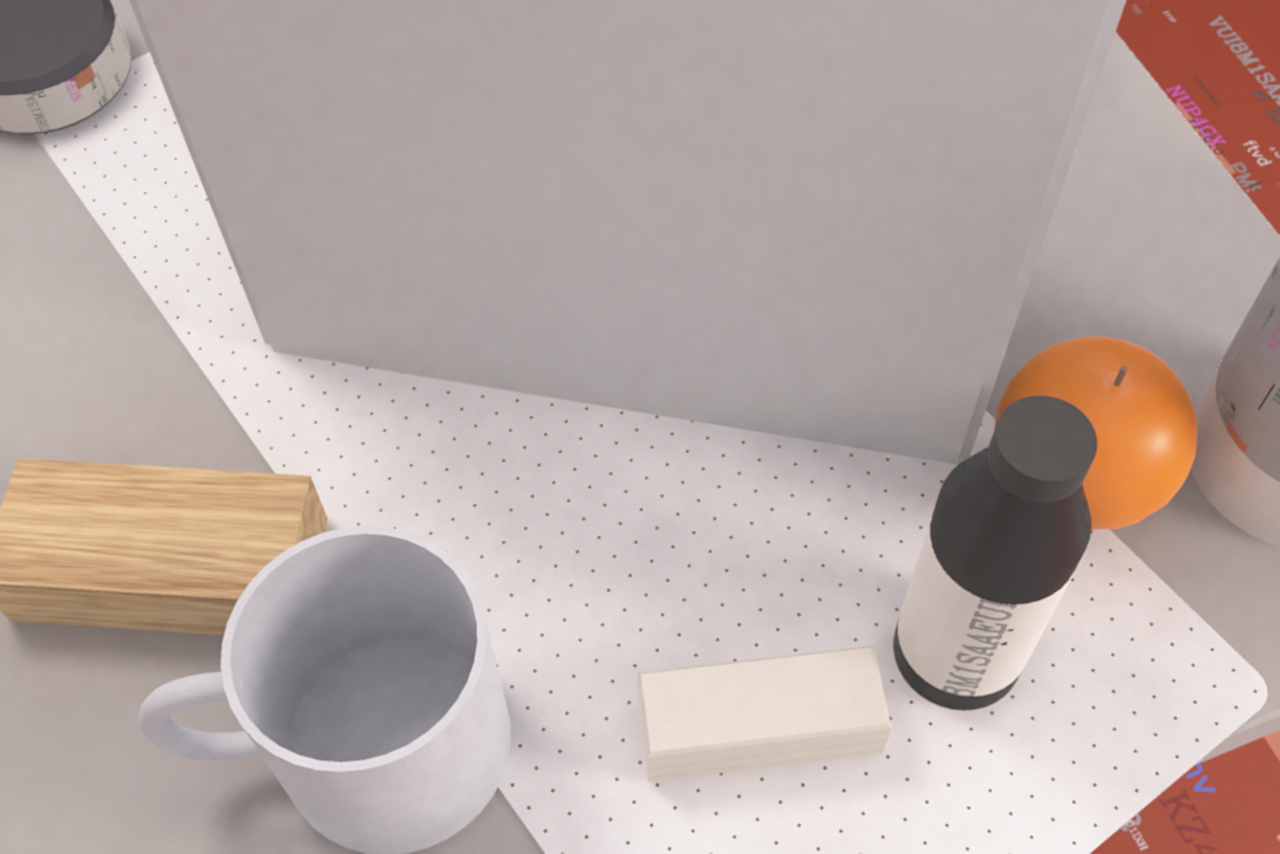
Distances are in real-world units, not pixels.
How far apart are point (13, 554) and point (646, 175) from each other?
0.281 meters

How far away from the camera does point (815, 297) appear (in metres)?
0.543

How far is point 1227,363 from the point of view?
0.579m

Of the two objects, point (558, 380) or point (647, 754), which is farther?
point (558, 380)

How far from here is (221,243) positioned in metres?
0.687

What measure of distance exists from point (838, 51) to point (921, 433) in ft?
0.679

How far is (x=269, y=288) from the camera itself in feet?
2.007

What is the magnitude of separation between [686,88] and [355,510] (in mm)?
241

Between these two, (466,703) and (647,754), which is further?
(647,754)

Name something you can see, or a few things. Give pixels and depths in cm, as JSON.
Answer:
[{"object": "mug", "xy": [357, 690], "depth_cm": 56.5}]

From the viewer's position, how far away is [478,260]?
0.566m

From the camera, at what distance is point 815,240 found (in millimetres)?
516

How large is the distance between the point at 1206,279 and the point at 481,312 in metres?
0.328

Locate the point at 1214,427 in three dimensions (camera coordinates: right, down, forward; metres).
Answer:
(0.229, 0.000, 0.590)

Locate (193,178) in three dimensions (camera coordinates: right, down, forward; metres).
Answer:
(-0.213, -0.119, 0.708)

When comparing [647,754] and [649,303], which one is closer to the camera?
[647,754]

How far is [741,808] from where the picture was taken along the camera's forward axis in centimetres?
54.3

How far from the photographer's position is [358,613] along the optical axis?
1.810 feet
